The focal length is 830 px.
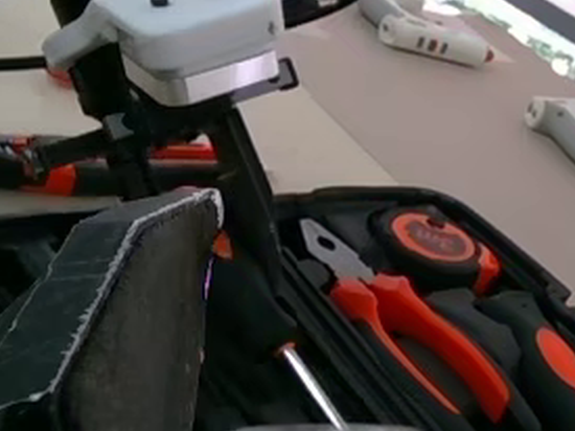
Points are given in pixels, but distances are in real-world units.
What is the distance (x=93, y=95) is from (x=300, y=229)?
0.387 ft

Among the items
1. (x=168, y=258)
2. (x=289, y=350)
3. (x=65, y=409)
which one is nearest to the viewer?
(x=65, y=409)

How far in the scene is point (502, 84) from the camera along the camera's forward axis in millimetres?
759

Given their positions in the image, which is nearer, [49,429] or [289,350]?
[49,429]

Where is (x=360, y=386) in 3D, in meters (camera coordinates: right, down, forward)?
(0.029, 0.063, 0.312)

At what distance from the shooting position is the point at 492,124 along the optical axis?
0.664 metres

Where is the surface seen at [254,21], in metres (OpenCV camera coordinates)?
(-0.009, -0.060, 0.260)

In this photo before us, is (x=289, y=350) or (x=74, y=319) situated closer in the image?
(x=74, y=319)

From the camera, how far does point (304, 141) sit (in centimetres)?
54.1

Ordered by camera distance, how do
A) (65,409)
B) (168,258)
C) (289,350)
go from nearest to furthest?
(65,409) → (168,258) → (289,350)

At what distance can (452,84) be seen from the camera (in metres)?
0.719

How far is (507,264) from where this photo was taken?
418 millimetres

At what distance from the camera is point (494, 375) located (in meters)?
0.336

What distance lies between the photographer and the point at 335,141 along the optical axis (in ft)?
1.820

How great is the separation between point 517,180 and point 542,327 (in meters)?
0.236

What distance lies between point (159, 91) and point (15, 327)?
8.23 inches

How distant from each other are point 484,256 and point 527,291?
0.094 ft

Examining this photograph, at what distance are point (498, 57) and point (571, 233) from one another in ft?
1.121

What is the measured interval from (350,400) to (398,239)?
0.116 meters

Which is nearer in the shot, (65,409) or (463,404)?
(65,409)

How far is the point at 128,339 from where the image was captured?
0.243 feet

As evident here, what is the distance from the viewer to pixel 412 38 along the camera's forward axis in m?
0.751

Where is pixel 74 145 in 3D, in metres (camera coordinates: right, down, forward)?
(-0.096, -0.033, 0.403)
